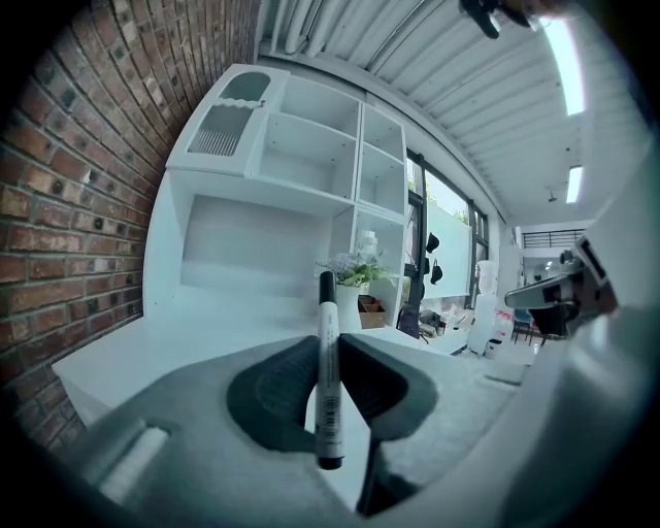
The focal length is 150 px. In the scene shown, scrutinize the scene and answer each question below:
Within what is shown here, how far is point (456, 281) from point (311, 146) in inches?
104.36

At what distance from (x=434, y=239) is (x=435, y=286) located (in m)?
0.611

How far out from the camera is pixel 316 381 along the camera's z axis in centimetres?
9.0

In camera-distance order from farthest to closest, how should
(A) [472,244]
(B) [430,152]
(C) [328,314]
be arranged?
1. (A) [472,244]
2. (B) [430,152]
3. (C) [328,314]

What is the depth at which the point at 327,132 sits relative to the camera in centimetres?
55.7

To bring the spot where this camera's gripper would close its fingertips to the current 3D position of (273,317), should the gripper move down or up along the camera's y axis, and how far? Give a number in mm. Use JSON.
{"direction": "down", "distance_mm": 196}

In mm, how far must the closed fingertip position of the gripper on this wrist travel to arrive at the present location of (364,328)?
554

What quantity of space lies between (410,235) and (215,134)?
73.87 inches

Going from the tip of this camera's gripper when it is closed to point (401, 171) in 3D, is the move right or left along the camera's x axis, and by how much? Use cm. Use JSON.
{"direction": "right", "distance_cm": 37.1}

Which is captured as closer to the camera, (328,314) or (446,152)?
(328,314)

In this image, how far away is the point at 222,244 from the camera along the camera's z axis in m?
0.649

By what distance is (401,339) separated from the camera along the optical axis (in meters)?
0.528

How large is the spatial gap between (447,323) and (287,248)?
1.885 meters

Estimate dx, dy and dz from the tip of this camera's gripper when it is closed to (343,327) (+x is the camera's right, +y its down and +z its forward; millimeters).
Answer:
(38, 143, 319)

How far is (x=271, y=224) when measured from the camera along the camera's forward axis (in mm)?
734

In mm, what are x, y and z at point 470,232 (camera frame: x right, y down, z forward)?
(2626, -506, 2253)

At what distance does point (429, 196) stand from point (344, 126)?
1.636 meters

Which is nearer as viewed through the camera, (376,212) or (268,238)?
(376,212)

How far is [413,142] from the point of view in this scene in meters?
1.478

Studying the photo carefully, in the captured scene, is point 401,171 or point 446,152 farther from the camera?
point 446,152

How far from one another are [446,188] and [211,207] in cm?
290.4

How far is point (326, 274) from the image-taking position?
0.137 metres

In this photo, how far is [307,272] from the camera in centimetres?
81.3

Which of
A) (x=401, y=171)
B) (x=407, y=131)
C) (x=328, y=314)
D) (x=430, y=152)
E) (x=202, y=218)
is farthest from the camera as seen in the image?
(x=430, y=152)

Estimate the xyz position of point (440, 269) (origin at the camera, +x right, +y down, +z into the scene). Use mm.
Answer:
(1429, 124, 1722)

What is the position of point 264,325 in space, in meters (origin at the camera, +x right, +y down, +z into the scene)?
(-0.238, 0.245, 0.534)

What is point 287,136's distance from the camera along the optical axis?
591mm
